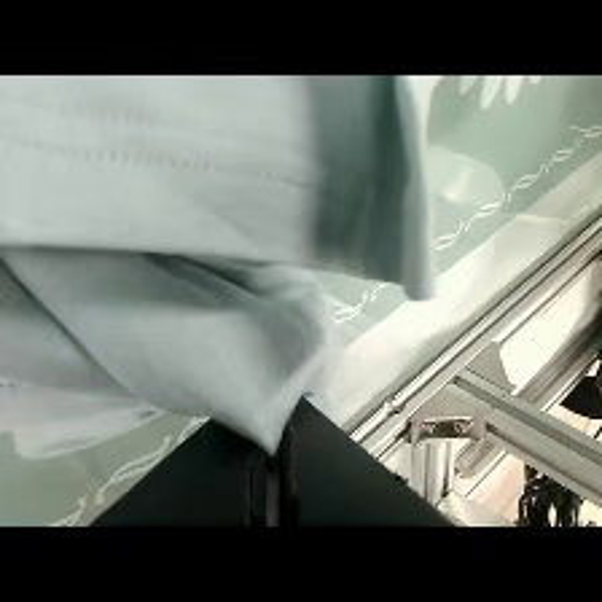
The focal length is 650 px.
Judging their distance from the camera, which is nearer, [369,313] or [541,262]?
[369,313]

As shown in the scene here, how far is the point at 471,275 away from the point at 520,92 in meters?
0.10

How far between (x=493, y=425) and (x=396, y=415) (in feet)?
0.16

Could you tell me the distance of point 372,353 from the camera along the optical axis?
31.4 cm

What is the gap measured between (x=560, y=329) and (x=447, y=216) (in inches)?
9.04

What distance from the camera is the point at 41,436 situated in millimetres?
193

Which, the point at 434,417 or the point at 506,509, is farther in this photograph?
the point at 506,509

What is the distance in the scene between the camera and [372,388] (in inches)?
12.95

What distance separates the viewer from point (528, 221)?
372mm

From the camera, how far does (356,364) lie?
1.011 ft

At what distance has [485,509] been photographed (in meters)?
0.46

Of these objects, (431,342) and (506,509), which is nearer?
(431,342)

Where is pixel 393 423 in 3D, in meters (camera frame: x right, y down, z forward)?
(0.060, 0.059, 0.340)

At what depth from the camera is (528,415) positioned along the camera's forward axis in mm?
331

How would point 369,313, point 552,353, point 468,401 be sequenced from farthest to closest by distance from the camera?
point 552,353, point 468,401, point 369,313

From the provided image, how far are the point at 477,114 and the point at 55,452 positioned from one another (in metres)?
0.22

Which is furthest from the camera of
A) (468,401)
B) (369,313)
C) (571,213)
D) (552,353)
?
(552,353)

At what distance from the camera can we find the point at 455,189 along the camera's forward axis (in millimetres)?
302

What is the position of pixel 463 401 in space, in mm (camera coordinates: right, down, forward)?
(99, 49, 348)

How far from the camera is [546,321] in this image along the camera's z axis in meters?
0.46

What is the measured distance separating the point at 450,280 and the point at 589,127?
13.3cm

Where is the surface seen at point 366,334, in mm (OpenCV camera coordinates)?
(41, 11, 303)

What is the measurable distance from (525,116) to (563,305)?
191mm
